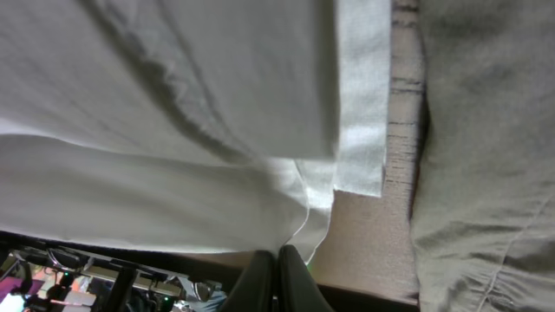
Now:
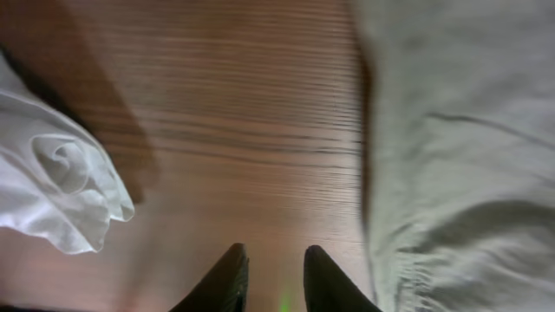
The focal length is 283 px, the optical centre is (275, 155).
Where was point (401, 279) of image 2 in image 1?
[466, 280]
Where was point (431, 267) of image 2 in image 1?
[534, 286]
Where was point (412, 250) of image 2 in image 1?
[504, 259]
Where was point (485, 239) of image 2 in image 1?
out of view
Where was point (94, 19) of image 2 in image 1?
out of view
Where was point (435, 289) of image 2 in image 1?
[529, 311]
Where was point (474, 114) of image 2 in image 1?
out of view
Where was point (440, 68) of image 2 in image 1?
out of view
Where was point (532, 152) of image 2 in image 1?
out of view
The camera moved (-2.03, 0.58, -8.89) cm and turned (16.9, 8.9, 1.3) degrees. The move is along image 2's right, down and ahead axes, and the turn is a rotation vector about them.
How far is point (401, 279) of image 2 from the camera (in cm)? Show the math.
In image 1: (466, 280)
Lens distortion: small
Without the rotation = (466, 280) rotated by (-16.9, -8.9, -1.3) degrees = (440, 374)
Parallax in y = 374 - 279 = 95 px
Pixels from centre = 374 - 155 = 219 px
Depth = (focal length * move down - pixels from centre * move ahead) / parallax = (283 * 0.58 - 219 * (-8.89)) / 95 = (164.14 - (-1946.91)) / 95 = 2111.05 / 95 = 22.2 cm
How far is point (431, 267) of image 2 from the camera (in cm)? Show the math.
In image 1: (534, 286)
Lens distortion: small
Without the rotation = (534, 286) rotated by (-16.9, -8.9, -1.3) degrees = (505, 373)
Parallax in y = 373 - 267 = 106 px
Pixels from centre = 373 - 155 = 218 px
Depth = (focal length * move down - pixels from centre * move ahead) / parallax = (283 * 0.58 - 218 * (-8.89)) / 106 = (164.14 - (-1938.02)) / 106 = 2102.16 / 106 = 19.8 cm
